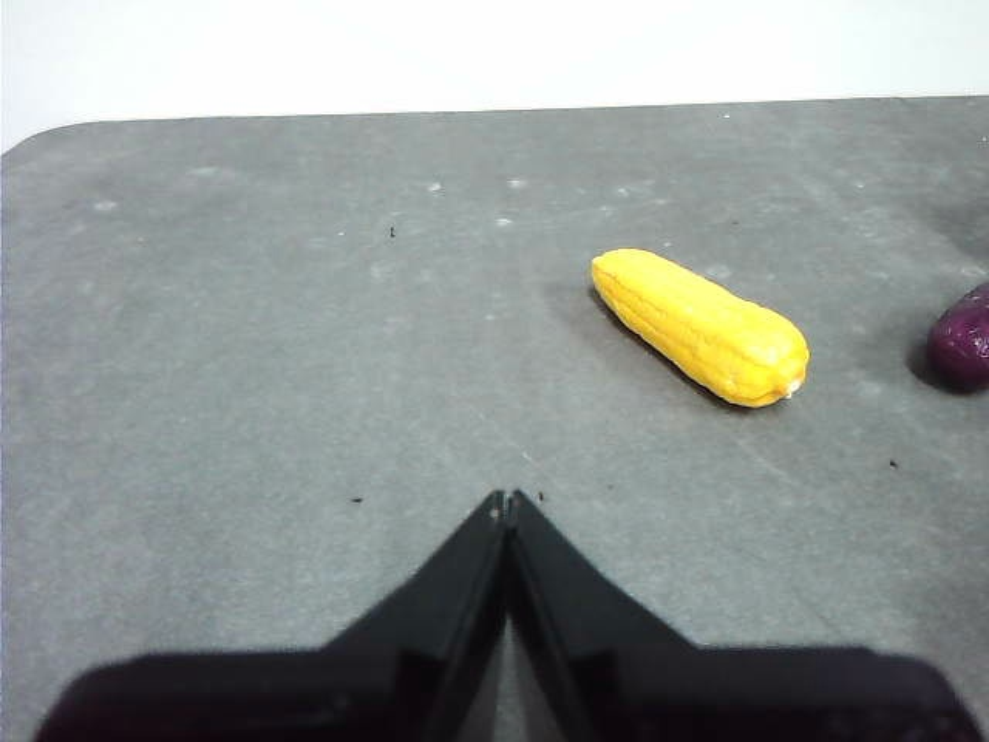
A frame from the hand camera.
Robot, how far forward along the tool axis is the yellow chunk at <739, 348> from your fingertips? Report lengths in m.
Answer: Approximately 0.17 metres.
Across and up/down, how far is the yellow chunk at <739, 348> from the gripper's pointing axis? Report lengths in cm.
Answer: It's 10 centimetres to the right and 2 centimetres down in the gripper's frame.
